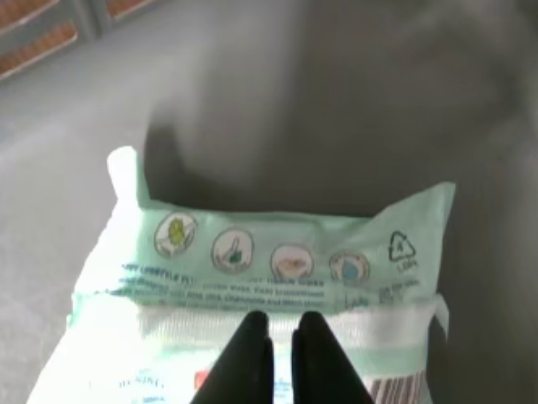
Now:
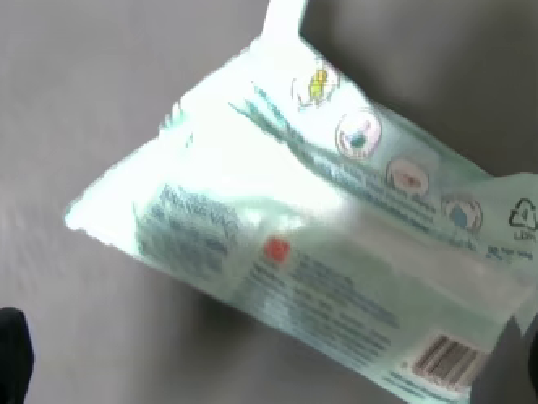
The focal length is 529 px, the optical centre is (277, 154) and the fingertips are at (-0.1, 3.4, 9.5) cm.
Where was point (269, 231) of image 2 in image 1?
[192, 368]
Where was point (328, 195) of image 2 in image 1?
[226, 321]
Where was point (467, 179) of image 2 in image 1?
[345, 232]
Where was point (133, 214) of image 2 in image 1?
out of view
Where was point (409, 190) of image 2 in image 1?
[295, 274]
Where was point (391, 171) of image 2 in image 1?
[275, 264]
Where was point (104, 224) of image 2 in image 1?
out of view
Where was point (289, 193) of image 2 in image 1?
[192, 335]
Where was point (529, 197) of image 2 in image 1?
[398, 228]
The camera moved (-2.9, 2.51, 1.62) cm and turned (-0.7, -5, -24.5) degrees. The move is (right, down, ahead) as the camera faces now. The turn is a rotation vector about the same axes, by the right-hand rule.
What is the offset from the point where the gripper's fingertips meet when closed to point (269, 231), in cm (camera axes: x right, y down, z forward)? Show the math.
In image 1: (192, 368)
Lens distortion: small
Without the rotation = (192, 368) rotated by (0.7, 5, 24.5) degrees = (160, 313)
Shift in x = 160 - 269 = -109 px
Pixels from centre = 160 - 277 = -117 px
Depth = (focal length * move right - pixels from centre * move ahead) / shift = (529 * (-2.9) - (-117) * 1.62) / (-109) = (-1534.1 - (-189.54)) / (-109) = -1344.56 / (-109) = 12.3 cm
Right of the camera = (x - centre x) * depth / focal length = (269 - 277) * 12.3 / 529 = -0.2 cm
Down from the camera = (y - centre y) * depth / focal length = (231 - 154) * 12.3 / 529 = 1.8 cm
Offset = (right, down, depth) - fingertips = (-0.2, 1.8, 12.3) - (-0.1, 3.4, 9.5) = (-0.1, -1.6, 2.8) cm
Would closing now pinch that exact spot? no
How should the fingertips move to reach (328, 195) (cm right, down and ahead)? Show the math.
In image 1: (226, 321)
Lens distortion: small
Without the rotation = (226, 321) rotated by (0.7, 5, 24.5) degrees = (209, 286)
Shift in x = 209 - 328 = -119 px
Pixels from centre = 209 - 277 = -68 px
Depth = (focal length * move right - pixels from centre * move ahead) / shift = (529 * (-2.9) - (-68) * 1.62) / (-119) = (-1534.1 - (-110.16)) / (-119) = -1423.94 / (-119) = 12.0 cm
Right of the camera = (x - centre x) * depth / focal length = (328 - 277) * 12.0 / 529 = 1.2 cm
Down from the camera = (y - centre y) * depth / focal length = (195 - 154) * 12.0 / 529 = 0.9 cm
Offset = (right, down, depth) - fingertips = (1.2, 0.9, 12.0) - (-0.1, 3.4, 9.5) = (1.3, -2.5, 2.5) cm
Would closing now pinch that exact spot? no
